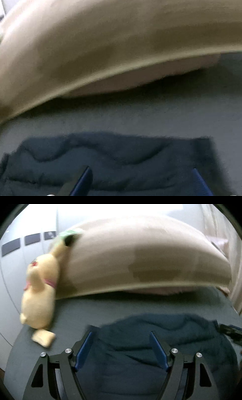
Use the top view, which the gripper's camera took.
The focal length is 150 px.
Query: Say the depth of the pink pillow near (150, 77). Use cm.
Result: 38.6
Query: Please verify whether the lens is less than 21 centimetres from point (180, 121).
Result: No
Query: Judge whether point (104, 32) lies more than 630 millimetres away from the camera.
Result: No
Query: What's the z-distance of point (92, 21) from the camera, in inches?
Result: 10.5
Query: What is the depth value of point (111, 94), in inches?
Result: 16.1
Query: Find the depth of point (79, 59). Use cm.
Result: 31.4
